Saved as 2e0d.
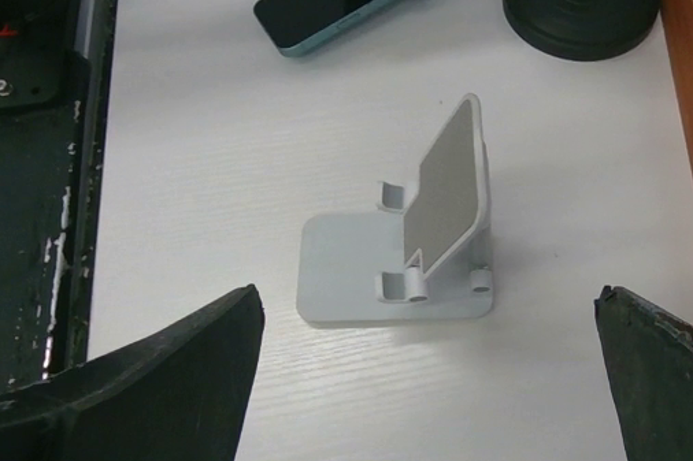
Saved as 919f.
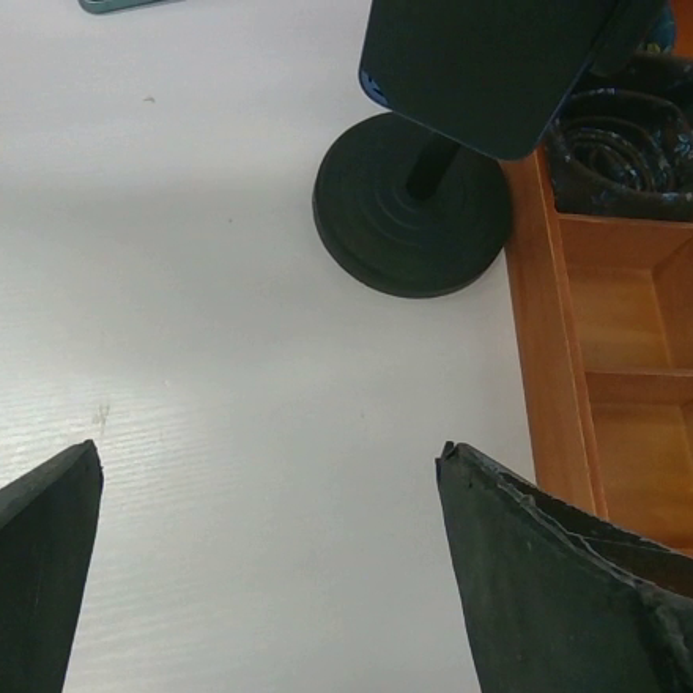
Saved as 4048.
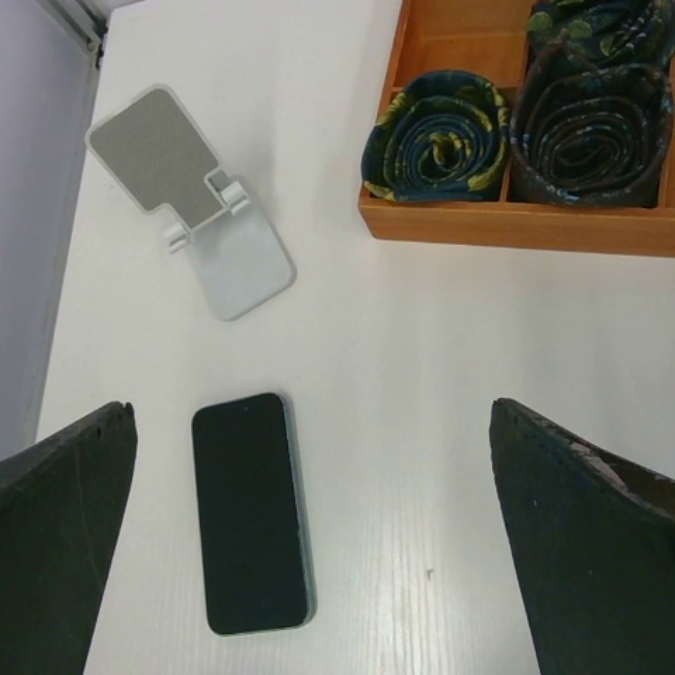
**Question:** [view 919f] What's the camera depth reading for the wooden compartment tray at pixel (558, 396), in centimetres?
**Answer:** 33.0

